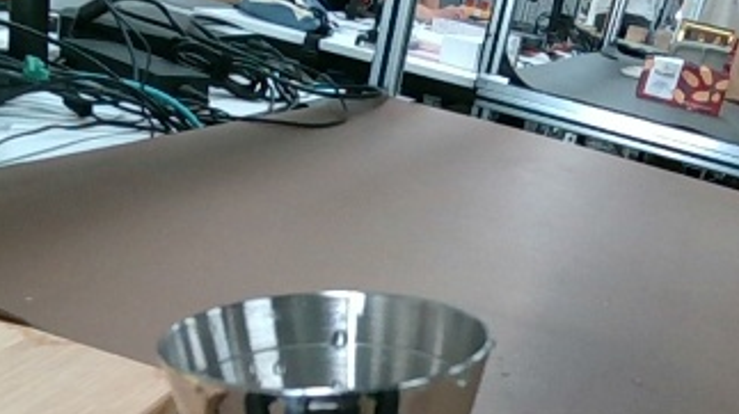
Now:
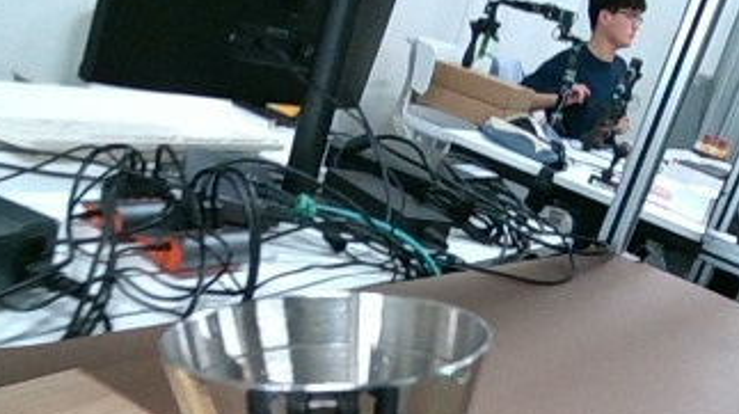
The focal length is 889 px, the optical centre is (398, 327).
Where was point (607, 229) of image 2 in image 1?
[376, 77]
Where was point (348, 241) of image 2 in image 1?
[93, 103]
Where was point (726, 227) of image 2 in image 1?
[496, 70]
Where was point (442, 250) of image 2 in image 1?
[203, 105]
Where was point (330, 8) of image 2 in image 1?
out of view
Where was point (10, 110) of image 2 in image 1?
out of view
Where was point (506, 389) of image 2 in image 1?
[286, 216]
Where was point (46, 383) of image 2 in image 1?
out of view
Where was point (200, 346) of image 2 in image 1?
moved
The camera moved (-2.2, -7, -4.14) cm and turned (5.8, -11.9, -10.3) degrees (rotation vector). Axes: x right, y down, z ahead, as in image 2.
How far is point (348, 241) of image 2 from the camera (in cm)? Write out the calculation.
Match in image 1: (93, 103)
Lens distortion: small
Corrected for the turn = (93, 103) rotated by (-5.8, 11.9, 10.3) degrees = (325, 172)
Shift in y = 172 - 241 = -69 px
Pixels from centre = 172 - 327 = -155 px
Depth = (focal length * move down - pixels from centre * move ahead) / shift = (889 * (-7) - (-155) * (-4.14)) / (-69) = (-6223 - 641.7) / (-69) = -6864.7 / (-69) = 99.5 cm
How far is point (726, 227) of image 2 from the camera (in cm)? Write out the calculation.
Match in image 1: (496, 70)
Lens distortion: small
Corrected for the turn = (496, 70) rotated by (-5.8, 11.9, 10.3) degrees = (723, 193)
Shift in y = 193 - 227 = -34 px
Pixels from centre = 193 - 327 = -134 px
Depth = (focal length * move down - pixels from centre * move ahead) / shift = (889 * (-7) - (-134) * (-4.14)) / (-34) = (-6223 - 554.76) / (-34) = -6777.76 / (-34) = 199.3 cm
